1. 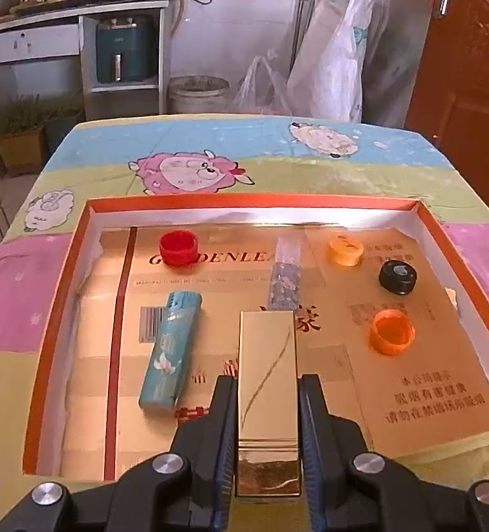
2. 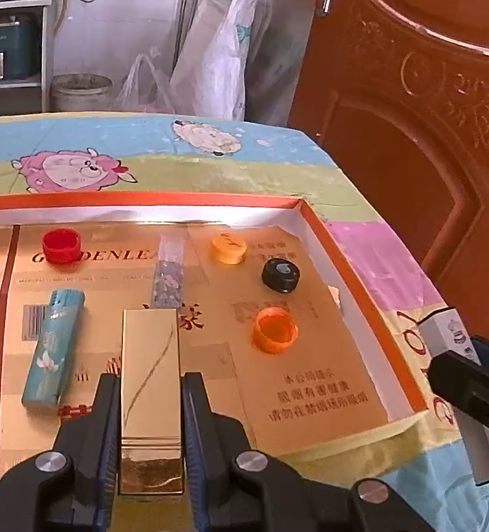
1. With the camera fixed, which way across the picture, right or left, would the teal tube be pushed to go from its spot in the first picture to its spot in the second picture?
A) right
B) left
B
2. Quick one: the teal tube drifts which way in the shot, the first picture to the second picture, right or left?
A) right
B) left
B
